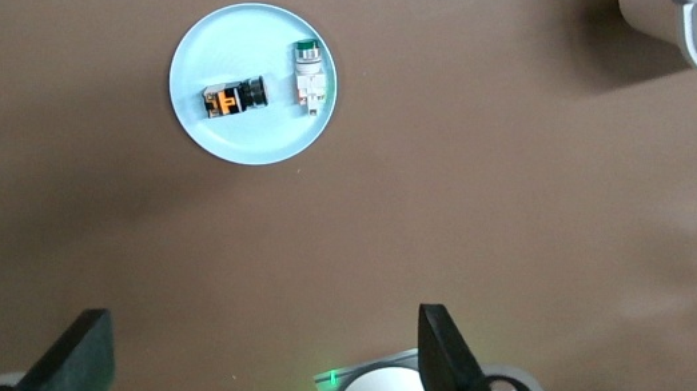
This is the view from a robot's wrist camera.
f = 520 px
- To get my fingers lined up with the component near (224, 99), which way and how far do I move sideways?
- Approximately 7.5 centimeters left.
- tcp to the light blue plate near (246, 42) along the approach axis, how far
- Approximately 42.0 centimeters.
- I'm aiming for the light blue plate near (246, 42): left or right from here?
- The answer is left.
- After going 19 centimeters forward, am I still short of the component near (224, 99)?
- yes
